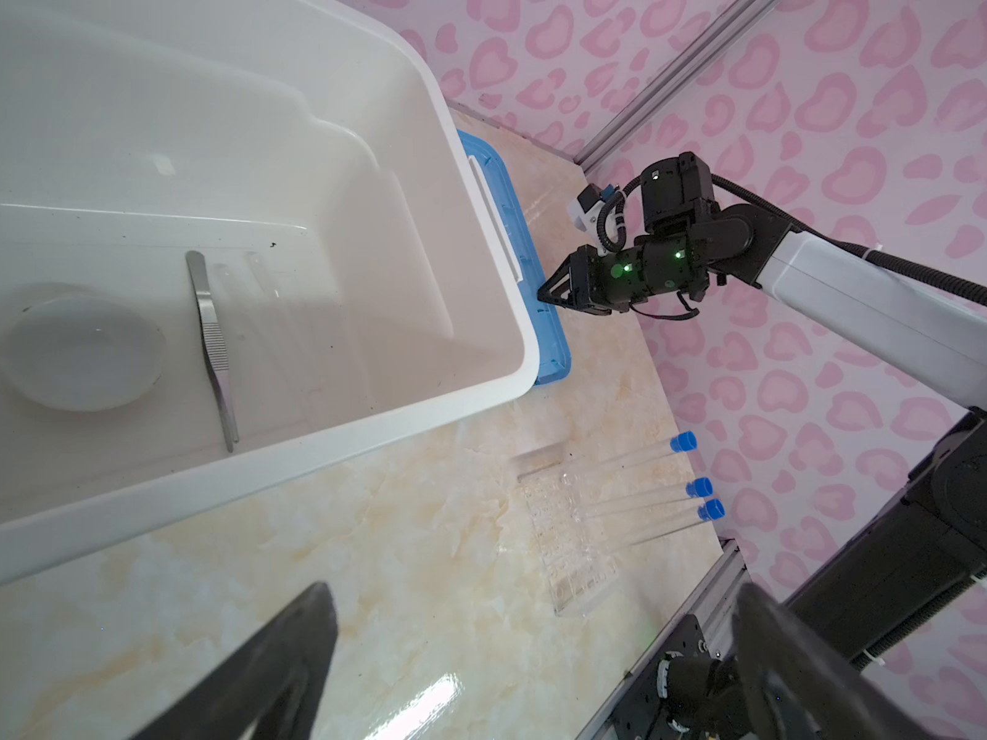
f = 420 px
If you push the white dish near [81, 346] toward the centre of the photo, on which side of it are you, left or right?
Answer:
Left
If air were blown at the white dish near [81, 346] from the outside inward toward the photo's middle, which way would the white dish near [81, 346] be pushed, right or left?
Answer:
Right
